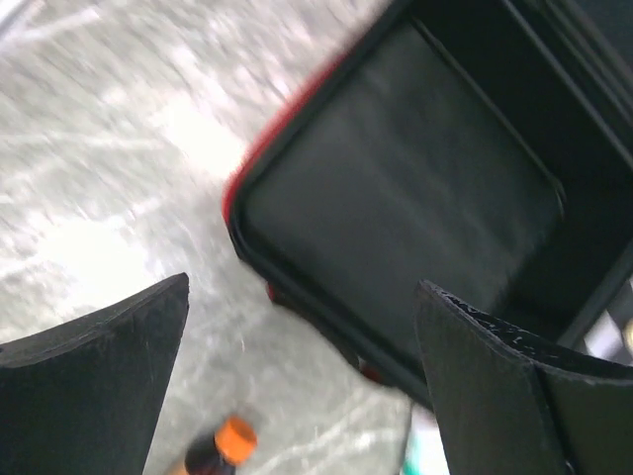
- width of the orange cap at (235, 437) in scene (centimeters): 2.9
